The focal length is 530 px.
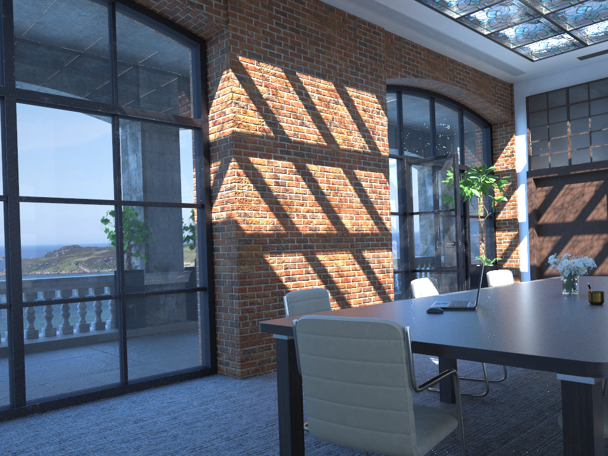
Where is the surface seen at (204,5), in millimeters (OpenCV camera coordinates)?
(-920, -2251, 4867)

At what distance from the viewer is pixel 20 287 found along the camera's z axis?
4.09 meters

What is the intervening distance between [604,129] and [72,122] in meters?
7.59

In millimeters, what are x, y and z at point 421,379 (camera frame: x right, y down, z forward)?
(1062, 1184, 4765)

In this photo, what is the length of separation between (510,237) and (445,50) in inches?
140

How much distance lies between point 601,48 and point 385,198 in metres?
4.17

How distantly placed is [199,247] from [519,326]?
3505 mm

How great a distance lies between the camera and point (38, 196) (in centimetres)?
425

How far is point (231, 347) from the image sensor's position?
510cm

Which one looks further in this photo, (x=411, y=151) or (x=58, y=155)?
(x=411, y=151)

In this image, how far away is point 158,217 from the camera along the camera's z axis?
4.98 meters

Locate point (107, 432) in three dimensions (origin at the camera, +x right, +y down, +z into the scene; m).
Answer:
(-1.35, 1.26, 3.62)

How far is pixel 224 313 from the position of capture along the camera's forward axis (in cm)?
518

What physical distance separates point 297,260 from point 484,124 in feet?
18.1

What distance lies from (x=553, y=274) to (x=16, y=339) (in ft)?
26.2

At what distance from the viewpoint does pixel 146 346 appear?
486cm

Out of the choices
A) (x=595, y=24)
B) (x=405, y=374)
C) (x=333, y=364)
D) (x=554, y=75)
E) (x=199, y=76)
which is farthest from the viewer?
(x=554, y=75)

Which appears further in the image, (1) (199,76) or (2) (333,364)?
(1) (199,76)

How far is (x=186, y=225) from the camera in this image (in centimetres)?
518

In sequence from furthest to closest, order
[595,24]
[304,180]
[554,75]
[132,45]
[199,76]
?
[554,75] > [595,24] > [304,180] > [199,76] > [132,45]

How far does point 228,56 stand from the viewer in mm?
5034

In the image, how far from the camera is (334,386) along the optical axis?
2.21 meters

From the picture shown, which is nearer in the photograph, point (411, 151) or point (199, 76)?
point (199, 76)
